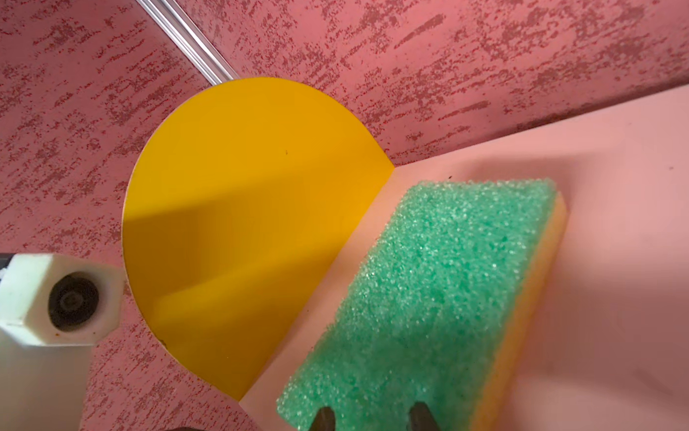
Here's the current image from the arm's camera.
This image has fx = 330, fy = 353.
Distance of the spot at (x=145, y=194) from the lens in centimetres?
Approx. 18.7 centimetres.
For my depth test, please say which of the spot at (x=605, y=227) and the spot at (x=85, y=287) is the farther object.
The spot at (x=85, y=287).
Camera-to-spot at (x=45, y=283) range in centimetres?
Approx. 12.6 centimetres.
